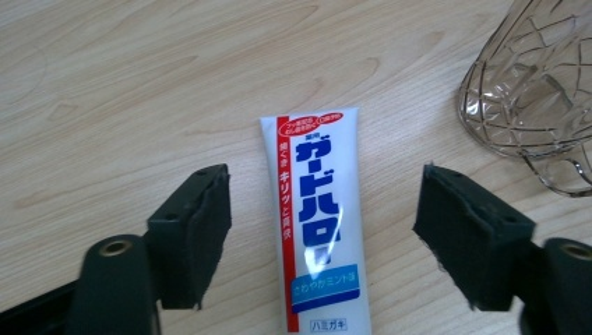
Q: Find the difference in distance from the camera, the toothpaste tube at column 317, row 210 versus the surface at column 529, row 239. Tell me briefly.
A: That's about 8.2 centimeters.
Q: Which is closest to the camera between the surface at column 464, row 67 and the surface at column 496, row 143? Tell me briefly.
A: It's the surface at column 496, row 143.
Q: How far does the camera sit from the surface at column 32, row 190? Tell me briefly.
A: 19.7 centimeters or so.
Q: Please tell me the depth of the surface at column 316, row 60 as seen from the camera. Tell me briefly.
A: I'd say 21.2 centimeters.
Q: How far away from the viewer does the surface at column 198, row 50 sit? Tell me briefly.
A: About 22.2 centimeters.
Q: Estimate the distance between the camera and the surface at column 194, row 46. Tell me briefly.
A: Maybe 22.4 centimeters.
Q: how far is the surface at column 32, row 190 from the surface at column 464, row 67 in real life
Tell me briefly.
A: Straight line: 29.6 centimeters.
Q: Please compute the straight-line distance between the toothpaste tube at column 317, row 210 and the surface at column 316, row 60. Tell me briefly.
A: Best guess: 11.5 centimeters.
